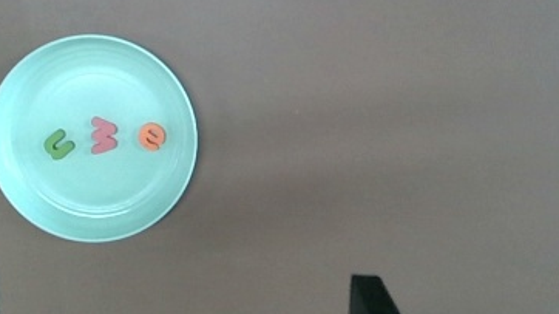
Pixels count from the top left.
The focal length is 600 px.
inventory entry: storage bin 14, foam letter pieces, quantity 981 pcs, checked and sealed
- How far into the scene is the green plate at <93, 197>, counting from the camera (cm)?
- 58.5 centimeters
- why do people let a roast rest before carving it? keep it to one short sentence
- resting helps the meat hold on to its juices when it's cut.
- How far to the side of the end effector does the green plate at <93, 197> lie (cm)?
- left: 10.8 centimeters
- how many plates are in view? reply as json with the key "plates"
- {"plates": 1}
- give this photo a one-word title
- letters
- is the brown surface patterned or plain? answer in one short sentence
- it looks plain, with no obvious pattern.
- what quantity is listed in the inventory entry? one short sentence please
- the listed quantity is 981 pcs.
